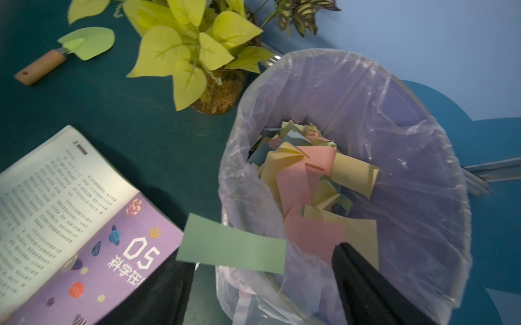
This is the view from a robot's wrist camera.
fingertip-to-plant at pixel (180, 51) distance	20 centimetres
the bin at pixel (409, 118) vs the book at pixel (64, 202) gripper proximity	the bin
